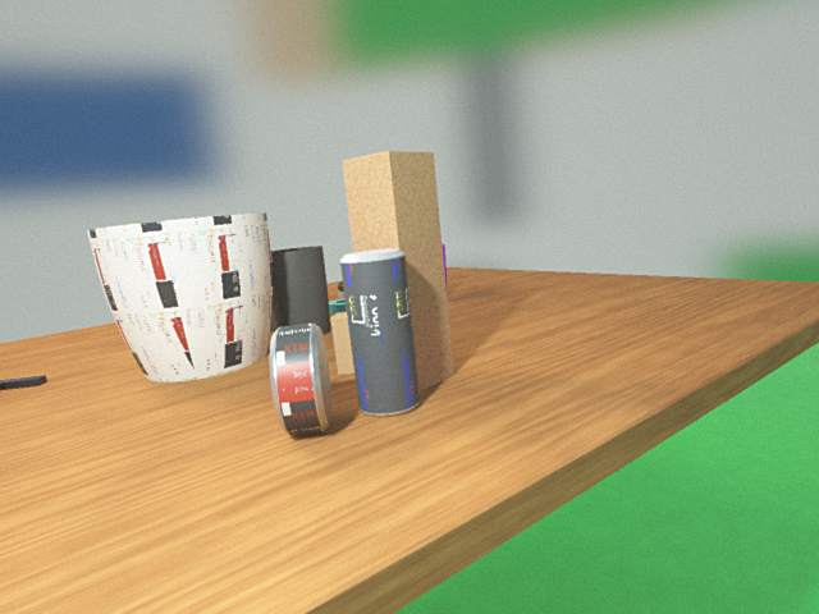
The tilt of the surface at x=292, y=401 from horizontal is 86°.
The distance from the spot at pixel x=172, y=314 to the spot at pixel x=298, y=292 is 19.3 cm.
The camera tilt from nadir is 79°.
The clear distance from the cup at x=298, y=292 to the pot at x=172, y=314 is 1.0 cm.
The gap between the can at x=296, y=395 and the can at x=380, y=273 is 2.2 cm.
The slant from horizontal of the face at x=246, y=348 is 74°.
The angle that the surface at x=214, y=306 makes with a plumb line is 8°.
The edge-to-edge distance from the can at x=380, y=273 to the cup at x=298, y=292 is 28.7 cm.
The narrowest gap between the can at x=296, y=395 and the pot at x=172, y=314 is 17.2 cm.
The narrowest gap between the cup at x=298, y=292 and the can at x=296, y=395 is 28.1 cm.
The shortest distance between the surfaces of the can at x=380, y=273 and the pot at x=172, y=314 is 20.0 cm.
